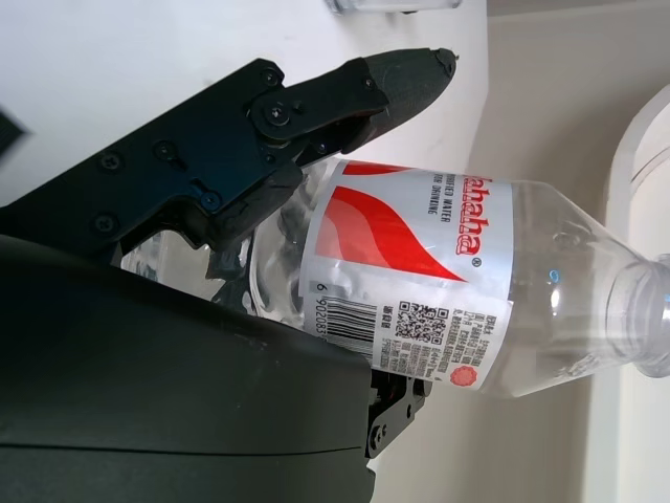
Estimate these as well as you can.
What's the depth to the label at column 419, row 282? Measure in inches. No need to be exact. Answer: It's roughly 4 inches from the lens.
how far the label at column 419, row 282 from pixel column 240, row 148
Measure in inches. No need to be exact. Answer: About 2 inches, straight-line.
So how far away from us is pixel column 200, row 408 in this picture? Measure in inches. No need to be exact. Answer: About 2 inches from the camera.
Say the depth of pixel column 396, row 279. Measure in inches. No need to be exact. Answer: 4 inches from the camera.
